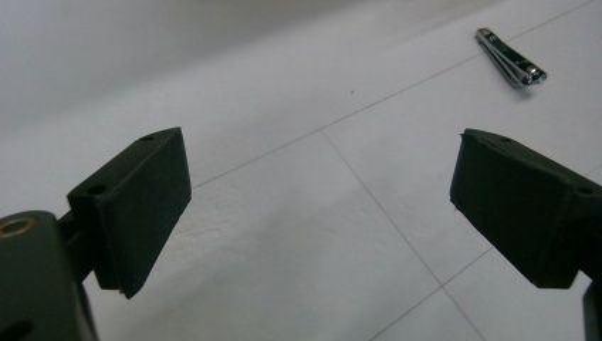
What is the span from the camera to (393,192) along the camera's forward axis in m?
0.147

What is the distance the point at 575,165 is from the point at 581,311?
0.075m

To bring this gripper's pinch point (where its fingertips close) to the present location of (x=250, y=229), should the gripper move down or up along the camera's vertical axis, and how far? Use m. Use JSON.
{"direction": "down", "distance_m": 0.030}

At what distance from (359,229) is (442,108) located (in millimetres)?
91

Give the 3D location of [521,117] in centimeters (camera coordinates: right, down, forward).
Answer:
(12.7, -3.1, 17.5)

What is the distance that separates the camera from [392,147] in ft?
0.526

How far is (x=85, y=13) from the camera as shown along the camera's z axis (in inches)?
8.04

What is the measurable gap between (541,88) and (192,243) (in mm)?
219

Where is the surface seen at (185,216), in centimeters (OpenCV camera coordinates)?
(-5.2, 2.0, 13.7)

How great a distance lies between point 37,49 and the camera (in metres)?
0.185

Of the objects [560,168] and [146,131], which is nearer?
[560,168]

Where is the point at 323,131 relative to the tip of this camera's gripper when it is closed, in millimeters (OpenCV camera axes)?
(7, -16, 56)

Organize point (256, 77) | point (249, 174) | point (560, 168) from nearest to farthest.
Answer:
point (560, 168) → point (249, 174) → point (256, 77)

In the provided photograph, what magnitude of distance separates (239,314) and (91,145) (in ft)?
0.365

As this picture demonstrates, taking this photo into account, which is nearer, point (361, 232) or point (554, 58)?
point (361, 232)

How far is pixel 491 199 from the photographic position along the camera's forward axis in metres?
0.080

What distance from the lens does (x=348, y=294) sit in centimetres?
12.4

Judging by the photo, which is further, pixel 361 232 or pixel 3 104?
pixel 3 104

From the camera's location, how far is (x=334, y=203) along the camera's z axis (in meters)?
0.143

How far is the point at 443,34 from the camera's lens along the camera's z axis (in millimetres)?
210

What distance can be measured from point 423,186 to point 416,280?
4.5 cm

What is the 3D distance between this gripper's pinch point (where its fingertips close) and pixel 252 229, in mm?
49

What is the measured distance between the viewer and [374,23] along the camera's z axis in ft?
0.698

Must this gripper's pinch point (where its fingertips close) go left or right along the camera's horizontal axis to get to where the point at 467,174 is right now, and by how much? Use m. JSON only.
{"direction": "right", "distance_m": 0.043}

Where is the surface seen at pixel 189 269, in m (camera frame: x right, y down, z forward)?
(-0.046, 0.040, 0.126)

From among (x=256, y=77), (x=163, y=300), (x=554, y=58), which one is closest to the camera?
(x=163, y=300)

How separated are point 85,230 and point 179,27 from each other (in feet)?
0.585
